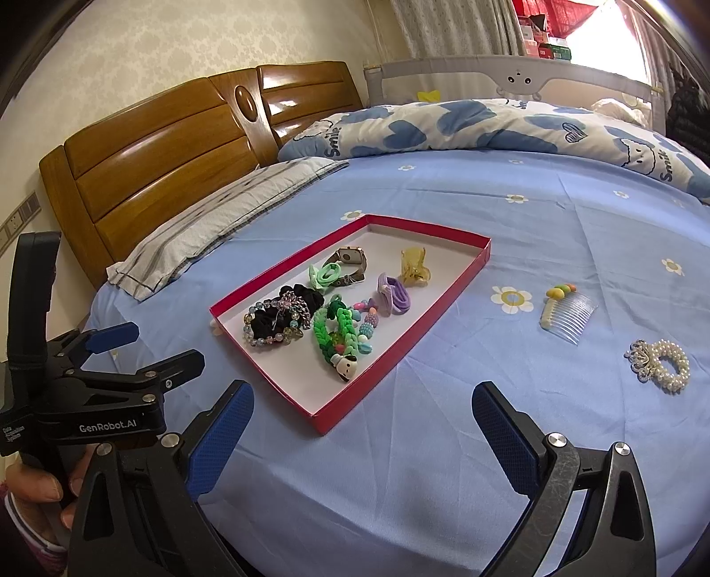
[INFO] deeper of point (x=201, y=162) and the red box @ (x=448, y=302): Point (x=201, y=162).
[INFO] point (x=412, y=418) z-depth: 17.9 cm.
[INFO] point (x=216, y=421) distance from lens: 7.6 cm.
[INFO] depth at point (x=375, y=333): 25.5 cm.
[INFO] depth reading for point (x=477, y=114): 70.6 cm.
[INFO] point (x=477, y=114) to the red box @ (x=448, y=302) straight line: 85.1 cm.
